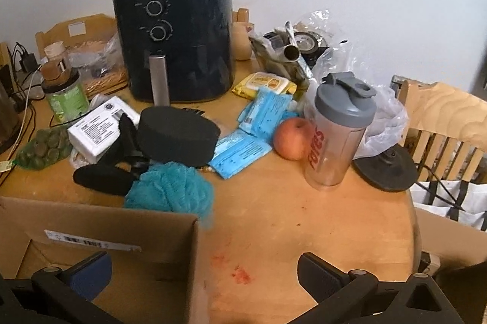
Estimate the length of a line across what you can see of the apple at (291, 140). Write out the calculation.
Physical size ≈ 7.9 cm
Opposite edges: (287, 160), (298, 116)
Apparent size = sqrt((298 - 287)^2 + (160 - 116)^2) = 45 px
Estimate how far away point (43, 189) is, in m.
0.49
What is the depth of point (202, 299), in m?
0.23
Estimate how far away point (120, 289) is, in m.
0.35
